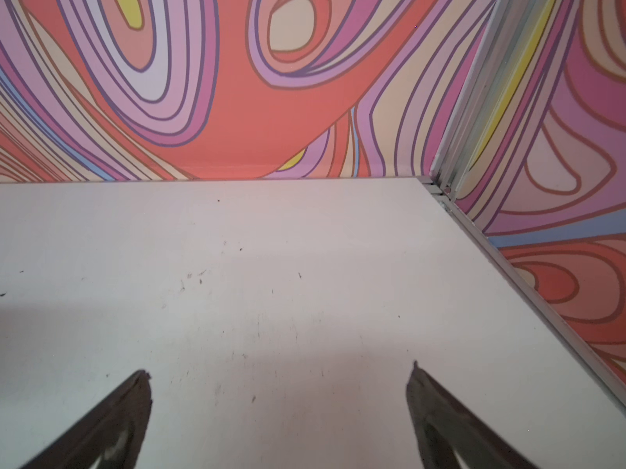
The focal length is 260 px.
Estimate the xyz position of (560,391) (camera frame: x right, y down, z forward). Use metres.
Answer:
(0.175, 0.105, 0.213)

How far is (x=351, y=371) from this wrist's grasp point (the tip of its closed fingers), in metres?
0.124

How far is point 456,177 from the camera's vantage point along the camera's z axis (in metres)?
0.465

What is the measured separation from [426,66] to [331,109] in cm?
13.8

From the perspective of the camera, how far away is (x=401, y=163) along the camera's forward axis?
46.8 cm

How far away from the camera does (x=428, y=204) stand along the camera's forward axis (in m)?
0.386

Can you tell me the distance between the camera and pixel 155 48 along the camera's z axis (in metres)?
0.322

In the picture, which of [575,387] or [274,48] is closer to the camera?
[575,387]

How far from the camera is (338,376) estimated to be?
199 mm

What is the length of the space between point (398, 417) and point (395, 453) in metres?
0.020

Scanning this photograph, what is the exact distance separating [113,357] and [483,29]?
540 mm

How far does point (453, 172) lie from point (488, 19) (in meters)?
0.188

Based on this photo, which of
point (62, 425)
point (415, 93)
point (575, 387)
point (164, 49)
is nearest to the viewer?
point (62, 425)

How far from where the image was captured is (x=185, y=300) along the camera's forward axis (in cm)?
23.1

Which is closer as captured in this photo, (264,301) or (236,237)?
(264,301)

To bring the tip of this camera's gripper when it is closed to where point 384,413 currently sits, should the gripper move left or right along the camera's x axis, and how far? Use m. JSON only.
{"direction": "right", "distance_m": 0.058}

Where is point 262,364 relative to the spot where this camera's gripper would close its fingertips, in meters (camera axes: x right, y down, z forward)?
(-0.028, 0.043, 0.103)

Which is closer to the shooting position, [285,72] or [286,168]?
[285,72]

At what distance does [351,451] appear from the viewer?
16.6 centimetres

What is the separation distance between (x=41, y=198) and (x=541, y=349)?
58.2 cm

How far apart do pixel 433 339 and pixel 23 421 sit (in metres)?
0.301

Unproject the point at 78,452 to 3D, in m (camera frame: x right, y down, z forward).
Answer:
(-0.055, 0.048, 0.056)

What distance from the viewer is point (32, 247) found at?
257mm

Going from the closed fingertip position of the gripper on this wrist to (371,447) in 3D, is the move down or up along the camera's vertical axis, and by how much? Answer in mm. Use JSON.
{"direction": "down", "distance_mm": 74}

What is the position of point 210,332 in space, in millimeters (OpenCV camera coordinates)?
(-87, 77, 212)

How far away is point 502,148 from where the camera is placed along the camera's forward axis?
0.389 metres

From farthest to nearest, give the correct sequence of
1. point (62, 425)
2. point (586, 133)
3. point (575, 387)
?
point (586, 133), point (575, 387), point (62, 425)
